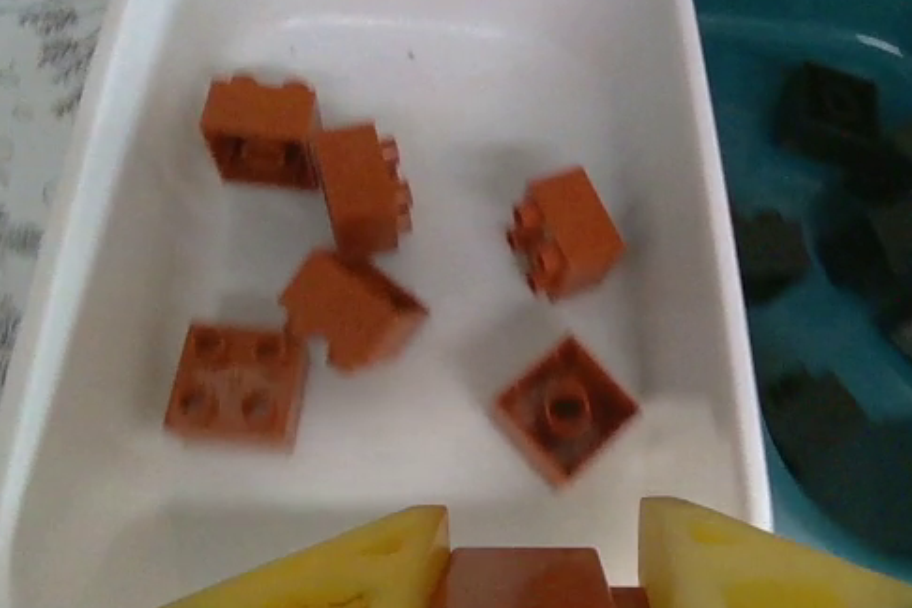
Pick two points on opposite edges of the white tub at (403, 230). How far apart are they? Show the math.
Real span ~ 16.8 cm
Opposite edges: (31, 293), (721, 178)
Span in the image = sqrt((721 - 31)**2 + (293 - 178)**2) = 700 px
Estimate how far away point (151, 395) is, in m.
0.201
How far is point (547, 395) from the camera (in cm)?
21.2
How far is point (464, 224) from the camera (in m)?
0.251
